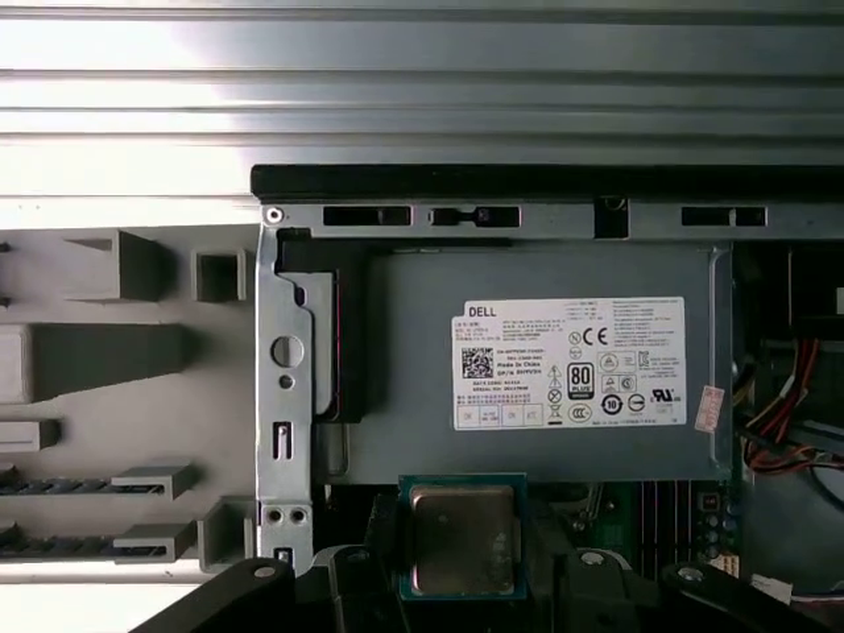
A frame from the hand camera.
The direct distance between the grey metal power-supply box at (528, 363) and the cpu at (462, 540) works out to 5.9 centimetres.
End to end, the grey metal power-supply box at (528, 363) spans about 12.1 centimetres.
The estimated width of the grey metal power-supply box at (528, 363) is 7.8 centimetres.
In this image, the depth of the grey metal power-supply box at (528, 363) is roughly 17.2 centimetres.
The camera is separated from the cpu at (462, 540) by 14.8 centimetres.
